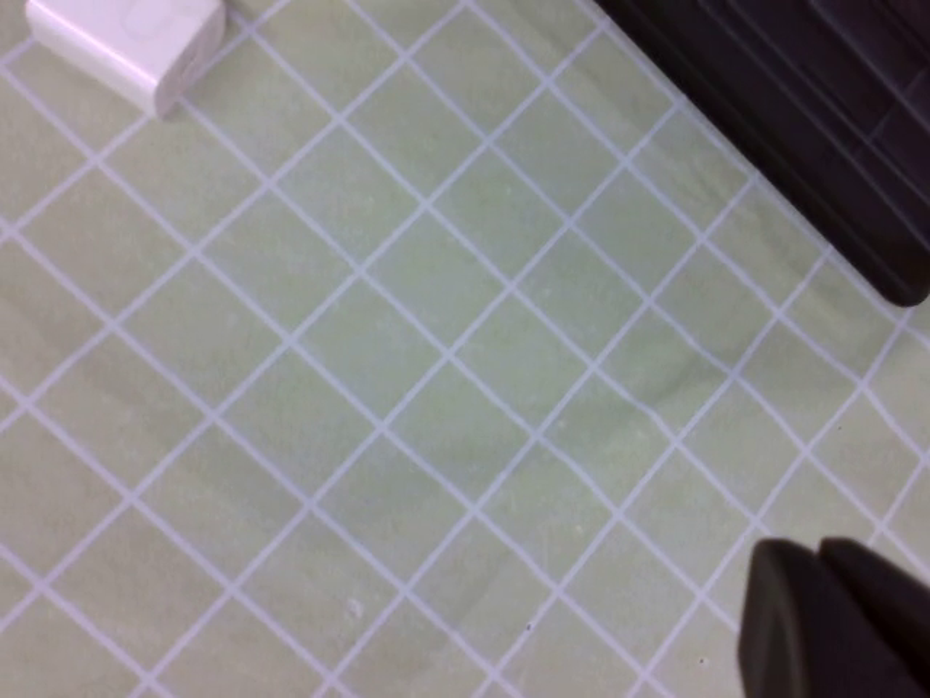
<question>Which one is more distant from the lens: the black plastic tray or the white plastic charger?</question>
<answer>The black plastic tray.</answer>
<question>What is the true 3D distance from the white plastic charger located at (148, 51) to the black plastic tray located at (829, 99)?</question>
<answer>About 28.9 cm.</answer>
